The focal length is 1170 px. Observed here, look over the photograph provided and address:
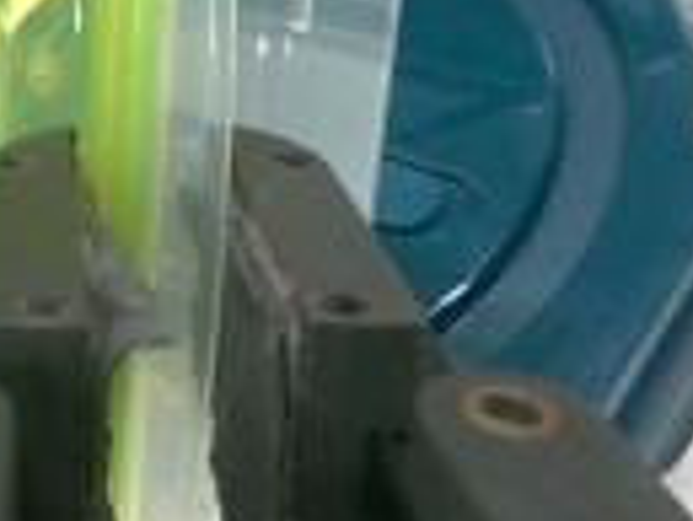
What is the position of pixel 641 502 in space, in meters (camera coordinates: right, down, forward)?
(0.014, 0.012, 0.066)

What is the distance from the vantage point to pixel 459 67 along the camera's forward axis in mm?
201

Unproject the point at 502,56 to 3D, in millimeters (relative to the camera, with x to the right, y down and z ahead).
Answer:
(24, -33, 200)

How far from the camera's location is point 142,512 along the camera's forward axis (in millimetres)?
93

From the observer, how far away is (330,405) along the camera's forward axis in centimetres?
7.6

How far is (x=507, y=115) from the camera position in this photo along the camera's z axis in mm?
192

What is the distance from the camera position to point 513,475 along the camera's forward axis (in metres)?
0.07

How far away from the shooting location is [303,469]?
0.254 feet

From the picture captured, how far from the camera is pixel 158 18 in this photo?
8.7 centimetres

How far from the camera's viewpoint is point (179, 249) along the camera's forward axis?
0.300ft

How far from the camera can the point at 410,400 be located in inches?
2.99
